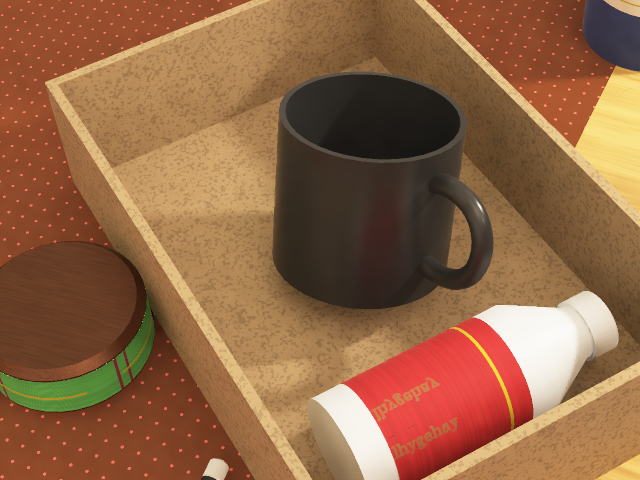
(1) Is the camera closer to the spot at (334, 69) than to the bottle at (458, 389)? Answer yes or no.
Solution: No.
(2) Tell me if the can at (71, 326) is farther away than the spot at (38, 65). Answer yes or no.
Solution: No.
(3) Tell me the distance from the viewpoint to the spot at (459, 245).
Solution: About 66.0 centimeters.
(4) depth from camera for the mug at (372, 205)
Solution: About 57.2 centimeters.
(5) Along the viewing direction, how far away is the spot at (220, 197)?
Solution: About 69.0 centimeters.
